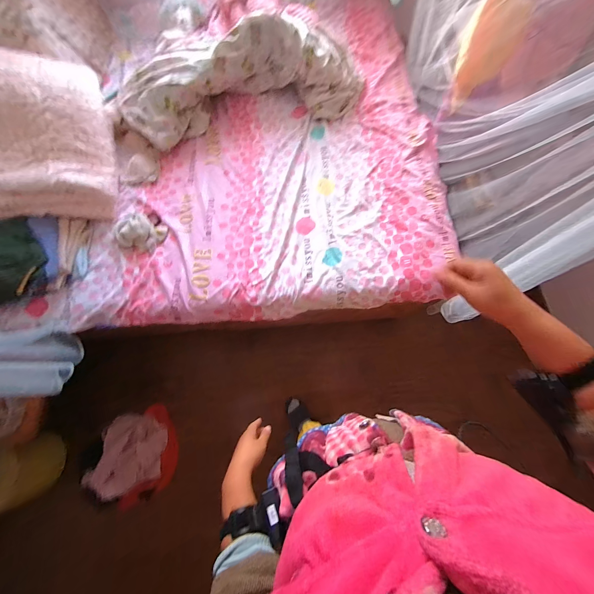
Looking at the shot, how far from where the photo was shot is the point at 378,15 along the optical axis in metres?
1.468

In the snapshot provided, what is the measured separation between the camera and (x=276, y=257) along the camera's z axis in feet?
3.330

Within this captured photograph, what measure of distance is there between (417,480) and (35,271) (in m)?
1.266

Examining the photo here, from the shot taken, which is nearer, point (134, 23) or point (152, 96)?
point (152, 96)

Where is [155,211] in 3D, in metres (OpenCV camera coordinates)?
(-0.597, -0.360, 1.093)

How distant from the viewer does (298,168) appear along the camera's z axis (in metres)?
1.159

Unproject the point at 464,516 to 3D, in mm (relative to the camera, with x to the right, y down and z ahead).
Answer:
(145, 190, 224)

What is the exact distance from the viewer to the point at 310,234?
41.35 inches

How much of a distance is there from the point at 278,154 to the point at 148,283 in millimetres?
800

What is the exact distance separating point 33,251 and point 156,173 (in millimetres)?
564

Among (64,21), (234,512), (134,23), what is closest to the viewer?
(234,512)

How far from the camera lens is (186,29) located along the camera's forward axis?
1319 millimetres

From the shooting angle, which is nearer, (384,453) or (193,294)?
(384,453)

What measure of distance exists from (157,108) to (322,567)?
4.810 ft

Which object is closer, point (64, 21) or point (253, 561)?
point (253, 561)

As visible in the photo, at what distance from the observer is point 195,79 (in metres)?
1.054

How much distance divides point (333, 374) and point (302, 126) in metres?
1.340

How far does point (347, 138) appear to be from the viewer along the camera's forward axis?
3.966 ft

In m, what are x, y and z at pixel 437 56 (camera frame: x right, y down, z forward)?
(0.607, -1.042, 1.120)

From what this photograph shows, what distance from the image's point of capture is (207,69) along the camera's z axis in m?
1.056

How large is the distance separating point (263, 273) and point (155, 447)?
1.150 meters

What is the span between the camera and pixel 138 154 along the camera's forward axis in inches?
46.59

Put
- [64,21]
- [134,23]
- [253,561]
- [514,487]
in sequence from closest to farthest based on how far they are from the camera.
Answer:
[514,487] → [253,561] → [64,21] → [134,23]
